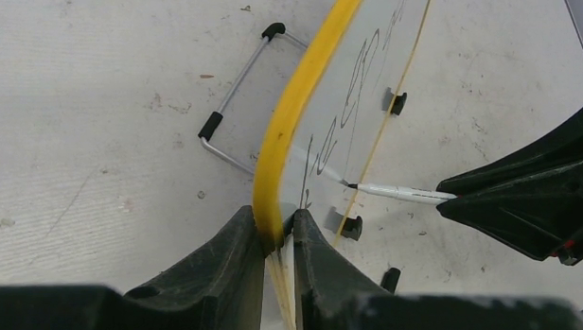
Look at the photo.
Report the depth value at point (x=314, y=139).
12.5 cm
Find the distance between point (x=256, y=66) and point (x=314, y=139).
29.1 cm
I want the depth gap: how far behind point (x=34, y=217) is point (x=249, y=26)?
12.6 cm
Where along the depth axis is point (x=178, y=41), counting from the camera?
36.9 cm
